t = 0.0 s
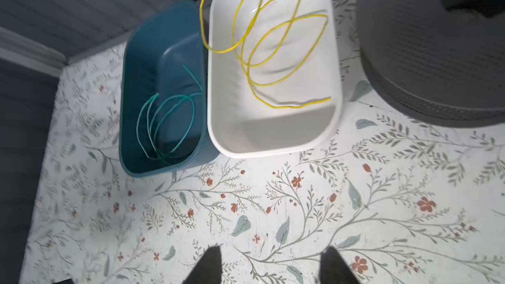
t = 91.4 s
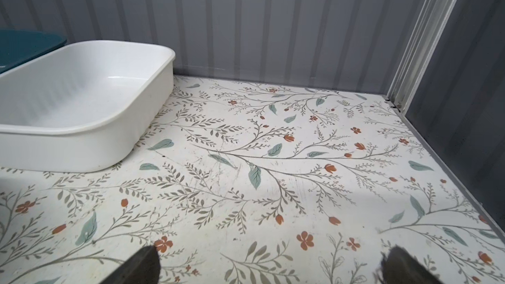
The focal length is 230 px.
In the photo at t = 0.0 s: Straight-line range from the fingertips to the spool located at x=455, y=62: 20.8 cm.
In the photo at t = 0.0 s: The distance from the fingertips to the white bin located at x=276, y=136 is 22.6 cm.
